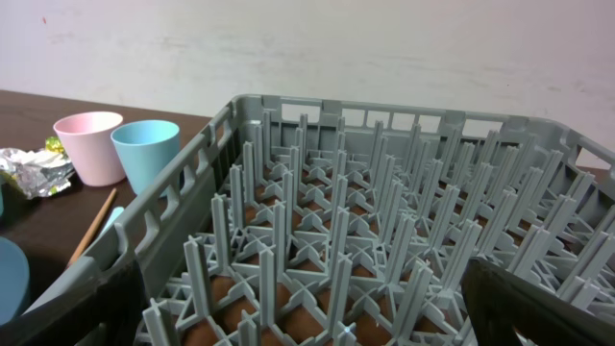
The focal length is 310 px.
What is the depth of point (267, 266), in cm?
23.3
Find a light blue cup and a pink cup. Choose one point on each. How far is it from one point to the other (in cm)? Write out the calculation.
Light blue cup: pixel (144, 155), depth ≈ 35.7 cm
Pink cup: pixel (99, 123), depth ≈ 41.8 cm
Difference across the image ≈ 10.4 cm
Depth difference = 41.8 − 35.7 = 6.1 cm
Distance = √(difference across the image² + depth difference²) = √(10.4² + 6.1²) = 12.1 cm
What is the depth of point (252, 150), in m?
0.374
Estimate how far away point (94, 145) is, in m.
0.377
